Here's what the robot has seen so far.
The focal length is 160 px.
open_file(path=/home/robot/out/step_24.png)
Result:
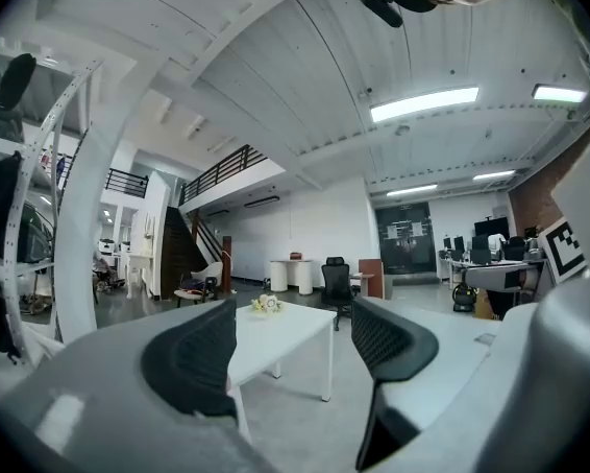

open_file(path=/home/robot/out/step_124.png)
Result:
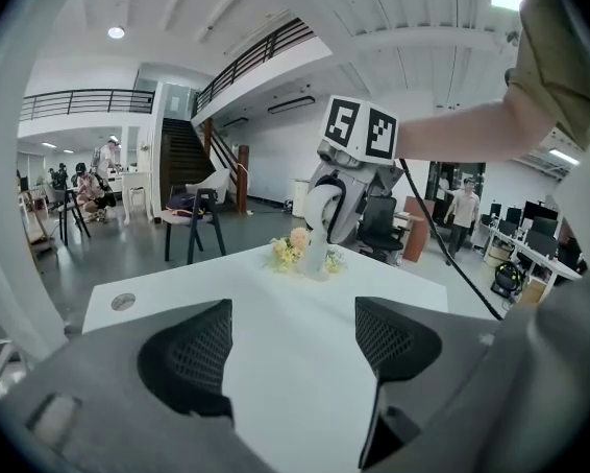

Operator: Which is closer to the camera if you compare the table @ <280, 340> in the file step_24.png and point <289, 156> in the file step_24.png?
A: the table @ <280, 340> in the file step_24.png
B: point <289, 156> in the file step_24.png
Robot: A
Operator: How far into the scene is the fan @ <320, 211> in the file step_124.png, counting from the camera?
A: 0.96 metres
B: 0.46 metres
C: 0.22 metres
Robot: C
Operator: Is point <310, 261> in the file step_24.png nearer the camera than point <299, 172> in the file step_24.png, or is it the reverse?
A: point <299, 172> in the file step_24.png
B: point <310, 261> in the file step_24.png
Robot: A
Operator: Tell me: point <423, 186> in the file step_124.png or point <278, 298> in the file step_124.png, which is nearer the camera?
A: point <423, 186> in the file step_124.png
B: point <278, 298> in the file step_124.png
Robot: B
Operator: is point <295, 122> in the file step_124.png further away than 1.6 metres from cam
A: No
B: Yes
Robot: B
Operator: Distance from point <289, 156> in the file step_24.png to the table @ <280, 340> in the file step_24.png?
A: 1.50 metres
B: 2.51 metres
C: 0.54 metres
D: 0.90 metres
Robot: B
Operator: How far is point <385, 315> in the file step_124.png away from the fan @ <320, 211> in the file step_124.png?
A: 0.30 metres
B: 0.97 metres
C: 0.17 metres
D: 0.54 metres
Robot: C
